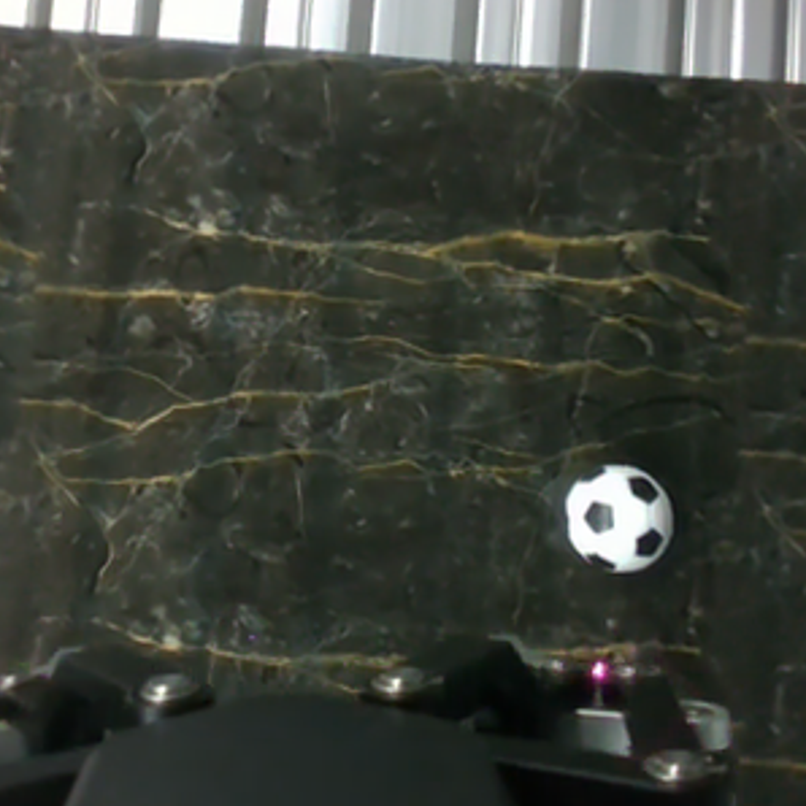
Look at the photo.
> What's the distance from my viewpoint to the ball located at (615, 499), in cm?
40.3 cm or so.
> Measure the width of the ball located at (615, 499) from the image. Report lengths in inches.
That'd be about 1.3 in.
